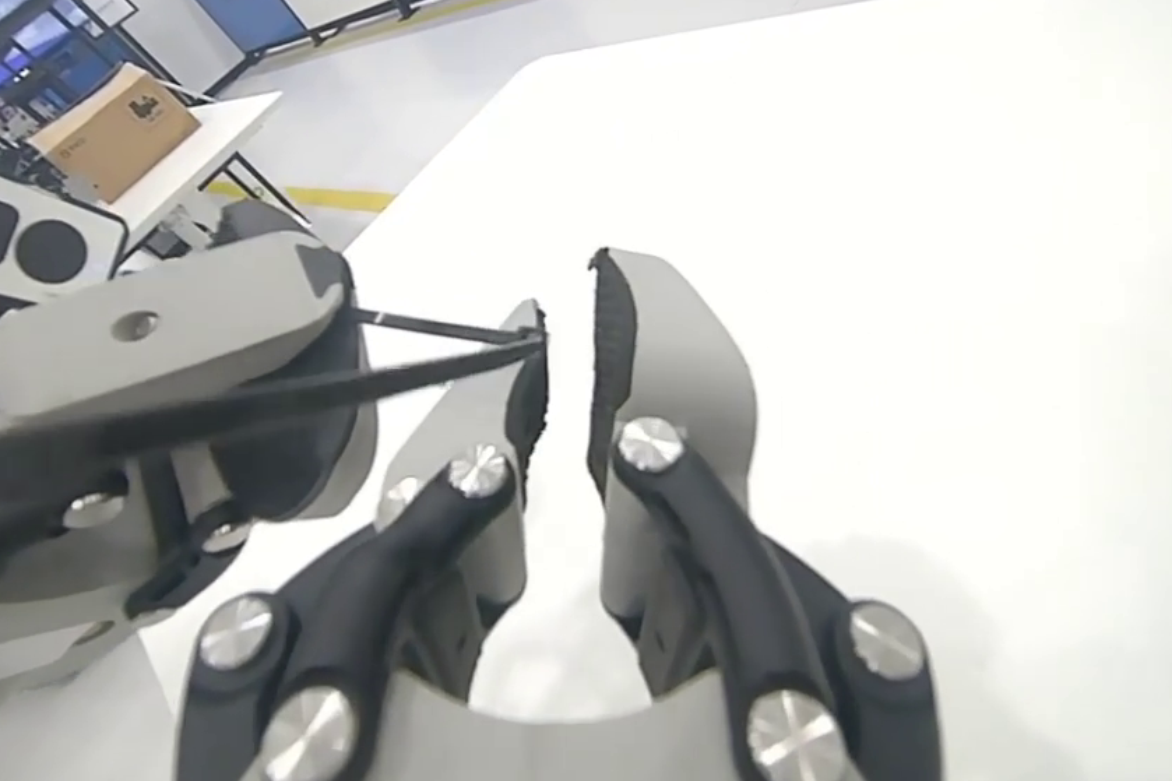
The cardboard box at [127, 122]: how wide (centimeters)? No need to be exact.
Close to 29 cm.
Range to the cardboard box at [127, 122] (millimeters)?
1414 mm from the camera.
